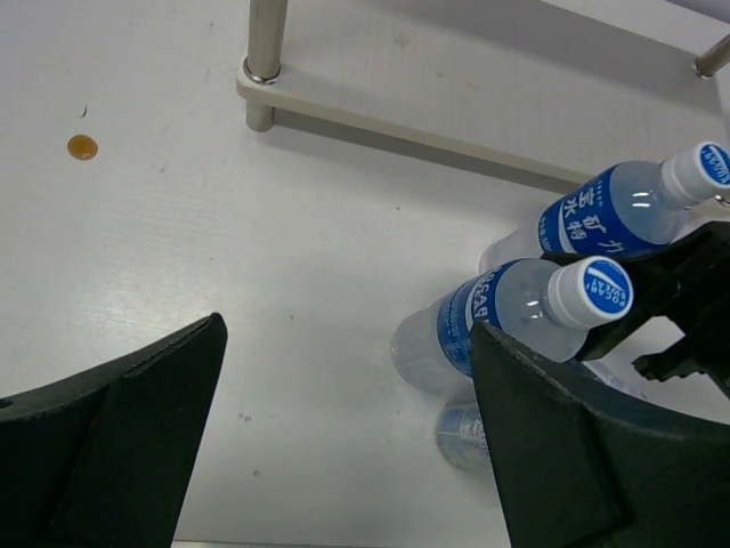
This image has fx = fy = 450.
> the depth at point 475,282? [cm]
Roughly 26.1 centimetres from the viewpoint.
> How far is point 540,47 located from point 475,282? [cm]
Straight line: 30.8 centimetres.
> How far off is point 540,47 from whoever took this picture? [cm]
Depth: 43.5 centimetres.
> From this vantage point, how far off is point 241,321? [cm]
35.4 centimetres from the camera.
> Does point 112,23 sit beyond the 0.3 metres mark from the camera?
yep
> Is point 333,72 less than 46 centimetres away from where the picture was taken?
yep
